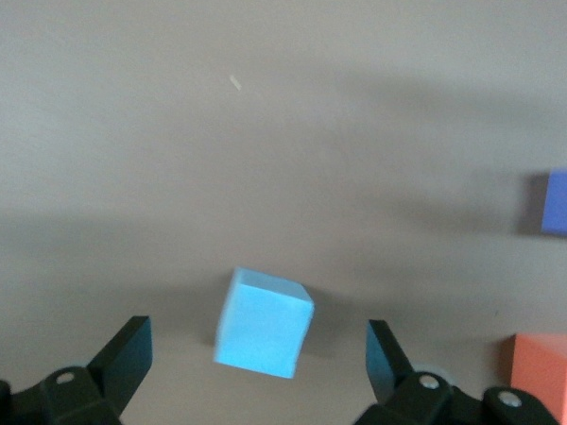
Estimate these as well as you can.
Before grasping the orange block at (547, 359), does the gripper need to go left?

no

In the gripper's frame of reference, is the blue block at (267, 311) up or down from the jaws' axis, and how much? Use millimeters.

down 23

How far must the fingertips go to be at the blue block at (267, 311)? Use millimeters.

97

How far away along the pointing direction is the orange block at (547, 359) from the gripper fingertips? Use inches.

5.4

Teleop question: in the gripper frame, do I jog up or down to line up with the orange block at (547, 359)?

down

